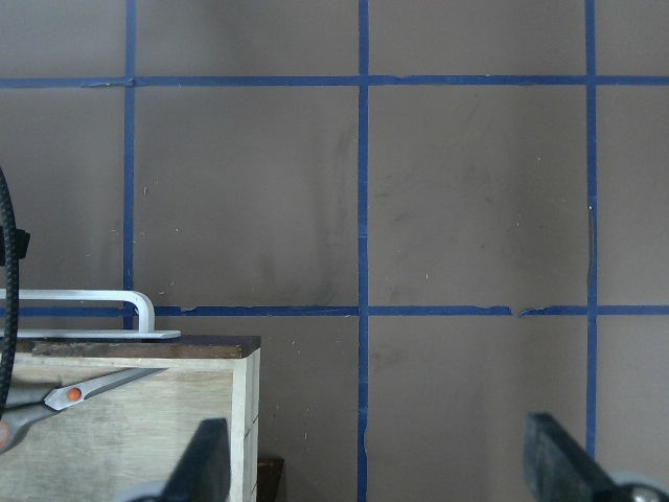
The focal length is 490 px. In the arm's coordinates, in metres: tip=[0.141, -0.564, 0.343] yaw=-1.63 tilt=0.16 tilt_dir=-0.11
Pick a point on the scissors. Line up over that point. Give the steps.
Scissors: pixel (33, 403)
Spot straight below the gripper: (349, 327)
Gap right in the image: about -0.249 m
Gap up in the image: about -0.042 m
Image right, in the arm's axes = (cos(yaw), sin(yaw)) = (cos(-1.63), sin(-1.63)) = (-0.059, -0.998)
Image up, in the arm's axes = (-sin(yaw), cos(yaw)) = (0.998, -0.059)
Move = gap right * image right + gap up * image up = -0.249 * (-0.059, -0.998) + (-0.042) * (0.998, -0.059) = (-0.027, 0.251) m
New position = tip + move = (0.141, -0.564) + (-0.027, 0.251) = (0.114, -0.313) m
Length of the move = sqrt((-0.027)^2 + 0.251^2) = 0.252 m
Lined up already (within 0.02 m)? 0.252 >= 0.02, so no
